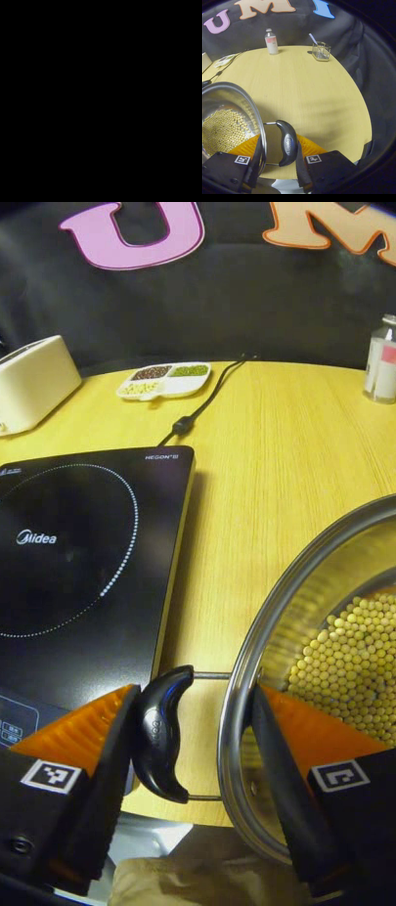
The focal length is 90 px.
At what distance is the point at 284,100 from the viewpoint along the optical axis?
0.27 metres

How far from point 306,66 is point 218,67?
1.988 feet

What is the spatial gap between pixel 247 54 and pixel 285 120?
1.923ft

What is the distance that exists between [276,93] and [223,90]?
0.17m

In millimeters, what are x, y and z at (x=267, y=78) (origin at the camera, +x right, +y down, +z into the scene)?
(-124, -87, 329)

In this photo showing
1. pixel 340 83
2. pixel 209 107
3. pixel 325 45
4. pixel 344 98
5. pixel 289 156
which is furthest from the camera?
pixel 325 45

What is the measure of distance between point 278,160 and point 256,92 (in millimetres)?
268

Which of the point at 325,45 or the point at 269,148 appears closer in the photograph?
the point at 269,148

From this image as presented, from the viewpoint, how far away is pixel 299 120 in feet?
0.78

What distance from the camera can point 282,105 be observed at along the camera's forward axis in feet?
0.86

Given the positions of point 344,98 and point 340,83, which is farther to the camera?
point 340,83

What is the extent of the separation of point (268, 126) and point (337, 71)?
1.356 feet

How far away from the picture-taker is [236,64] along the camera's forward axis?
0.40 metres

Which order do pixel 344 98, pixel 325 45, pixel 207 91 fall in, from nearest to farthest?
pixel 207 91 → pixel 344 98 → pixel 325 45

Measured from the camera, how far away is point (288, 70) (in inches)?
14.38

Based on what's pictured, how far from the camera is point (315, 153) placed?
0.08 m

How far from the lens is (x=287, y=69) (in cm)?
36.8

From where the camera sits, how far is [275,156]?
0.17 meters

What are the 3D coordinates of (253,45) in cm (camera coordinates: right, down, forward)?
(-32.2, -47.4, 49.5)

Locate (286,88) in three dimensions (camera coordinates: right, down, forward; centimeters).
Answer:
(-4.2, -3.4, 30.2)

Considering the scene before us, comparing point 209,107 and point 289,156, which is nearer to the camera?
point 289,156

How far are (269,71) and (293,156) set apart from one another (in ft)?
1.20

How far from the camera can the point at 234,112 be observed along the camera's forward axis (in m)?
0.17
